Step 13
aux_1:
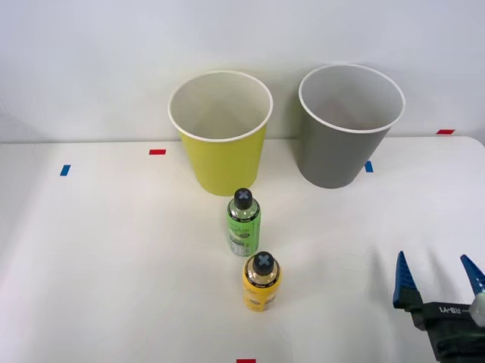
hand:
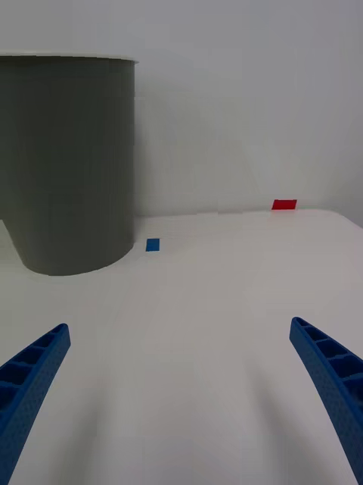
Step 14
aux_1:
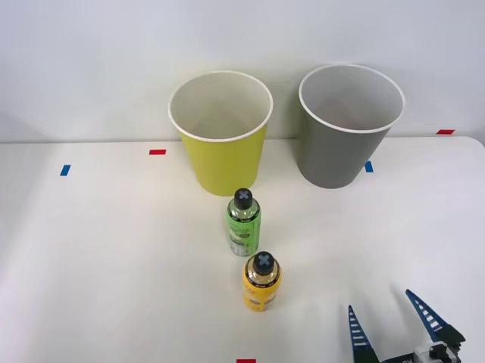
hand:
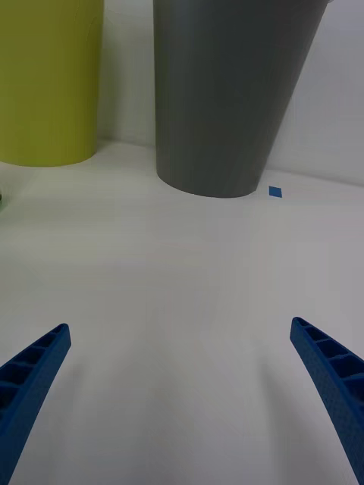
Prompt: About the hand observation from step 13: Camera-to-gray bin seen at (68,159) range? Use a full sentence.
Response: From where the picture was taken, the gray bin seen at (68,159) is about 0.294 m away.

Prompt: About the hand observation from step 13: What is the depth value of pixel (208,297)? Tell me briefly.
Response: The range from the camera to pixel (208,297) is 0.320 m.

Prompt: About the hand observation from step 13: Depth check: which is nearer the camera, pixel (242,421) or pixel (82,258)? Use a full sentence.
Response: Comparing pixel (242,421) and pixel (82,258), the smaller distance from the camera belongs to pixel (242,421).

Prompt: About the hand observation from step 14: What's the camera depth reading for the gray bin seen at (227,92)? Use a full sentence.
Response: The distance between the lens and the gray bin seen at (227,92) is 0.321 m.

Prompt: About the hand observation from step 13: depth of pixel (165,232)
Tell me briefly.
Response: The distance between the lens and pixel (165,232) is 0.465 m.

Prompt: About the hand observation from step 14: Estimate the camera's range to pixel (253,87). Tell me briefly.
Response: The range from the camera to pixel (253,87) is 0.320 m.

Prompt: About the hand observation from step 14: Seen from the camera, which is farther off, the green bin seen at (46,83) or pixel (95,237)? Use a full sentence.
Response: Of the green bin seen at (46,83) and pixel (95,237), the camera is farther from the green bin seen at (46,83).

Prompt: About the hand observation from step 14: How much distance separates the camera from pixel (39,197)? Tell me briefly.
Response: The depth at pixel (39,197) is 0.339 m.

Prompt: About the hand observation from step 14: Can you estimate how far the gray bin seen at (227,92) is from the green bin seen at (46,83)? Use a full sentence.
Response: A straight line from the green bin seen at (46,83) to the gray bin seen at (227,92) would be 0.220 m long.

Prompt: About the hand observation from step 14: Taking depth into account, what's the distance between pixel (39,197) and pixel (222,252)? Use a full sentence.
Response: The real-world distance between pixel (39,197) and pixel (222,252) is approximately 0.217 m.

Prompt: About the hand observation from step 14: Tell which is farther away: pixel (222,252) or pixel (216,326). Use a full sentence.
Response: Of pixel (222,252) and pixel (216,326), the more distant from the viewpoint is pixel (222,252).

